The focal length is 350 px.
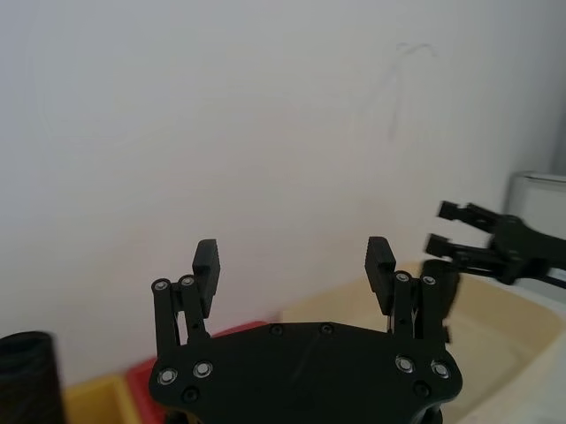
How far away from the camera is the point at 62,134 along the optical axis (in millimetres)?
294

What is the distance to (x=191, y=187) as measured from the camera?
0.375 meters

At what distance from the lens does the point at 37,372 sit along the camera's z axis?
247 millimetres

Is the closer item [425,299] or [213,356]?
[213,356]

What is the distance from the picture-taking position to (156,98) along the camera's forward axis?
32.4 cm

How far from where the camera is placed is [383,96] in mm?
489

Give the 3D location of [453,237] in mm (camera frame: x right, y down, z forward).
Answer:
(358, 65, 735)

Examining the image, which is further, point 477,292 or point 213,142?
point 477,292

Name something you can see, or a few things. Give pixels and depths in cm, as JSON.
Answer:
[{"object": "garbage bag", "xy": [31, 375], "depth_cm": 24.4}]

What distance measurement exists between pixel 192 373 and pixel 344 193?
1.390 ft

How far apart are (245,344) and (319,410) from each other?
32mm

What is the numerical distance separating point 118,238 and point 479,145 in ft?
2.188

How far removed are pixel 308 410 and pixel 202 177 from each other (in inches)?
12.26

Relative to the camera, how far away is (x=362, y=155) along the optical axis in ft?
1.645

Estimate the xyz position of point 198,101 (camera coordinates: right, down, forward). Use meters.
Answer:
(-0.086, -0.105, 0.346)

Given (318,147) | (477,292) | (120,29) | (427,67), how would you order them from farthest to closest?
(477,292)
(427,67)
(318,147)
(120,29)

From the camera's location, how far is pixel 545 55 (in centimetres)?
74.0

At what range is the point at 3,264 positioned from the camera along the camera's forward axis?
0.295 m
